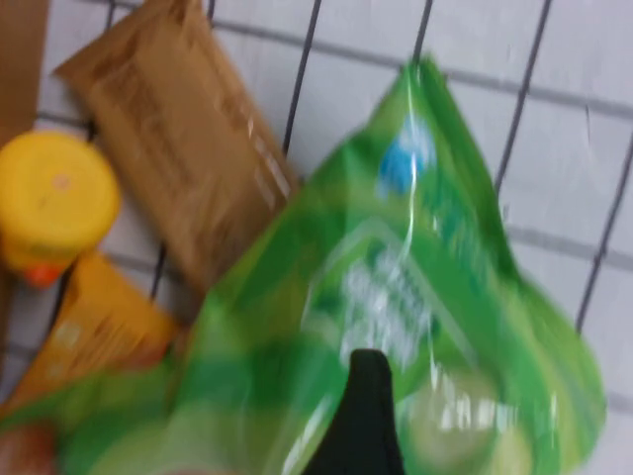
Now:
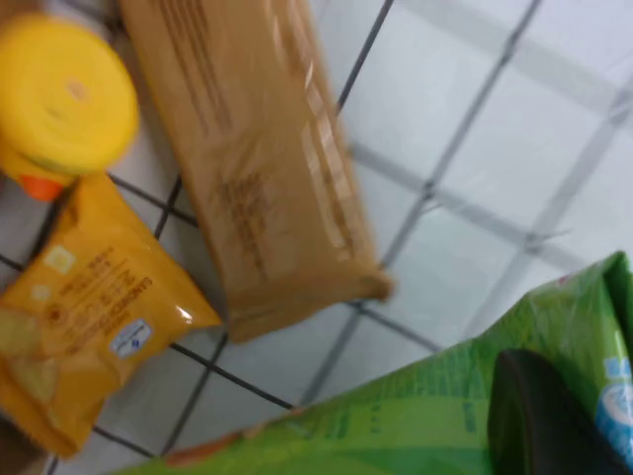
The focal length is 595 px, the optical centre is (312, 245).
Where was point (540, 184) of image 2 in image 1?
hidden
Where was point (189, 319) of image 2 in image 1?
hidden
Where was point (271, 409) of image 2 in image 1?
hidden
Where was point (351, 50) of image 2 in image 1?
[283, 102]
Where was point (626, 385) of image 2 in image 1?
moved
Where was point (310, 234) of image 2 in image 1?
hidden
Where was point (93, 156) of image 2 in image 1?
[84, 235]
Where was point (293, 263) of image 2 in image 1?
hidden
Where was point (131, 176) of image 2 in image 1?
[122, 249]
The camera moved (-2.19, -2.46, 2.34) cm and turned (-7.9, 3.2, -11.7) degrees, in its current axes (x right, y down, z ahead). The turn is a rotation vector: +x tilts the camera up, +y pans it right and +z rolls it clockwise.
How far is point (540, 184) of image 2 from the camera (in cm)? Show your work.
Match in image 1: hidden, so can't triangulate
Depth by eye ≈ 20.0 cm
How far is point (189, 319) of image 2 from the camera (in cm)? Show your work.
Match in image 1: hidden, so can't triangulate
Depth by eye ≈ 21.1 cm
